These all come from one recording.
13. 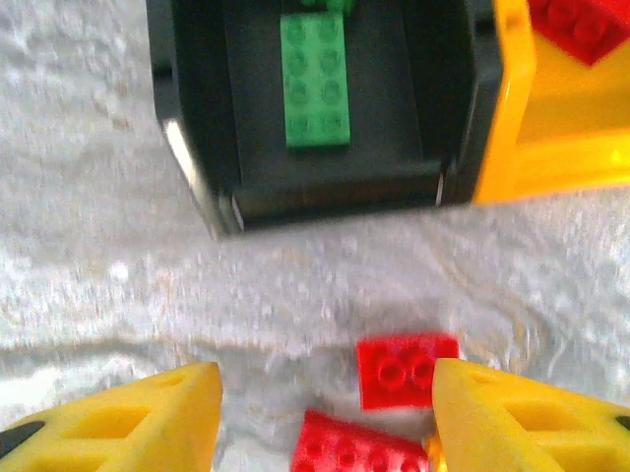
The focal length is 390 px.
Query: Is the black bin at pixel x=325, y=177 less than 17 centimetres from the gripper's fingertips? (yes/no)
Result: Yes
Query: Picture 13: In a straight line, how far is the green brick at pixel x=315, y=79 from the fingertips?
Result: Around 14.8 centimetres
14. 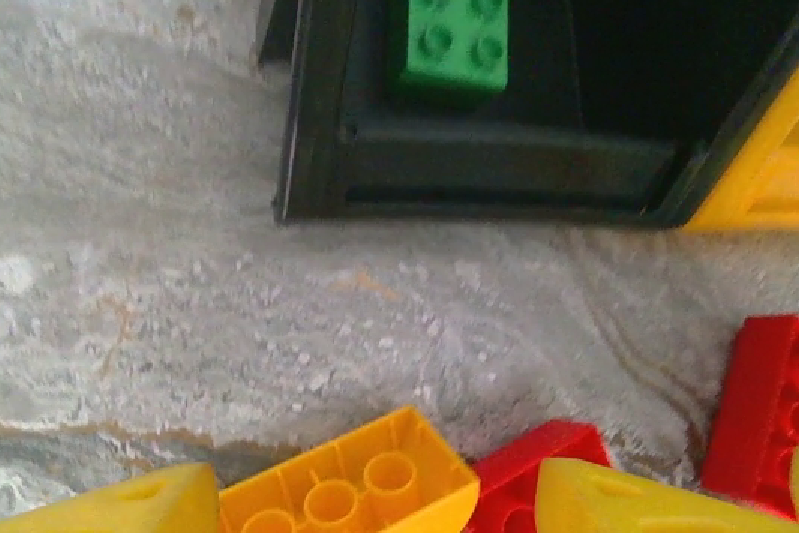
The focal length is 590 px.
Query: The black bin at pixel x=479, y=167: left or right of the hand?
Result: Right
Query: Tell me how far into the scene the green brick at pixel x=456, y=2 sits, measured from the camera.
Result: Around 16.8 centimetres
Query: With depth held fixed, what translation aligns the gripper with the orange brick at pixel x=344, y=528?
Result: Left: 0.7 centimetres; down: 3.9 centimetres
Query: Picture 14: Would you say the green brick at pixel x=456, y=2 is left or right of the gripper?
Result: Right
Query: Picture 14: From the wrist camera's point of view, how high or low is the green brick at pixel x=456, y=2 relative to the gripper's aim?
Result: Up: 6.9 centimetres
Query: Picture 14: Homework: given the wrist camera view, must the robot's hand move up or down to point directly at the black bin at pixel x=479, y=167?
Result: Up
